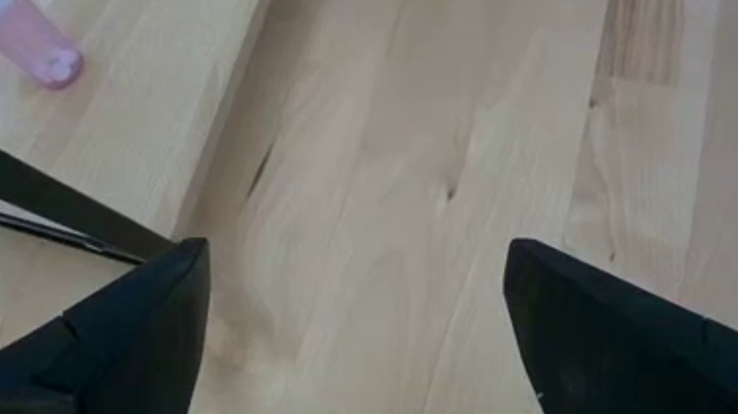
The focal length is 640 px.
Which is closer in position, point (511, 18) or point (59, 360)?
point (59, 360)

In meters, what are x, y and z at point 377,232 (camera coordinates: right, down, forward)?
(0.003, 0.011, 0.284)

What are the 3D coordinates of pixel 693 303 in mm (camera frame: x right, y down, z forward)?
(126, 37, 267)

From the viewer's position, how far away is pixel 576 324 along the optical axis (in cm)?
8.8

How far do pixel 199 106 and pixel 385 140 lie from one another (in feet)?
0.287

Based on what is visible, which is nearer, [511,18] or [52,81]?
[52,81]

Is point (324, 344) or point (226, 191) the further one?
point (226, 191)

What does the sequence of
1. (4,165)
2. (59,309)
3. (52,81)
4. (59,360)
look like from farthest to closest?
(59,309)
(52,81)
(4,165)
(59,360)

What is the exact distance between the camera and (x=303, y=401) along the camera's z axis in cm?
26.5

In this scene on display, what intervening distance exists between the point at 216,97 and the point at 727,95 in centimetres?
22.2

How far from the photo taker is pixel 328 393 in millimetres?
265

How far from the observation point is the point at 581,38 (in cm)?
30.4

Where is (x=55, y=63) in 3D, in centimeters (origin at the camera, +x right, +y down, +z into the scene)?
(-13.8, -6.3, 26.2)

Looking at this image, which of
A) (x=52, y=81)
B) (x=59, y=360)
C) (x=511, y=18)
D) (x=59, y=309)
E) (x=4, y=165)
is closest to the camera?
(x=59, y=360)

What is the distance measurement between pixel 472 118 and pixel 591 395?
0.222 metres

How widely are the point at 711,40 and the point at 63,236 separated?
0.301 m

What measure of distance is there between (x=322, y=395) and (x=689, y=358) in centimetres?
21.1

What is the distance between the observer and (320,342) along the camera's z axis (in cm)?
27.2

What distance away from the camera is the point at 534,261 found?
0.099 meters

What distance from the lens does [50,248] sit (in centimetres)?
29.5

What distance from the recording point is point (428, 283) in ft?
0.904

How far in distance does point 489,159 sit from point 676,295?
9.1 cm

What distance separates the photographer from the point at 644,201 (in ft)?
0.917
